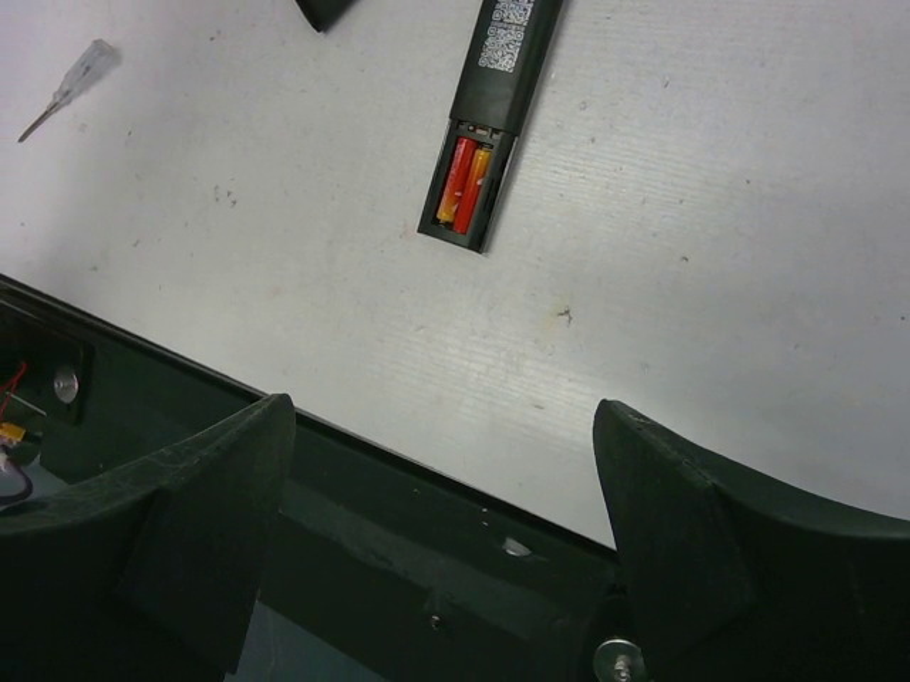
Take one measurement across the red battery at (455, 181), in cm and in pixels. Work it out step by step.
Actual span ≈ 4.4 cm
Edges: (443, 222), (469, 138)
Span in the image = sqrt((469 - 443)^2 + (222 - 138)^2) = 88 px
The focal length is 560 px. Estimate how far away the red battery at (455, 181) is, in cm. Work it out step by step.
Distance from the camera = focal length * actual span / span in the image = 560 * 4.4 / 88 = 28.0 cm
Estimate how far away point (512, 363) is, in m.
0.294
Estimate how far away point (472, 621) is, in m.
0.316
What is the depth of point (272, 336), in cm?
36.0
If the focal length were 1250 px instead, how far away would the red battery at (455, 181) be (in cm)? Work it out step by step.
Distance from the camera = focal length * actual span / span in the image = 1250 * 4.4 / 88 = 62.5 cm
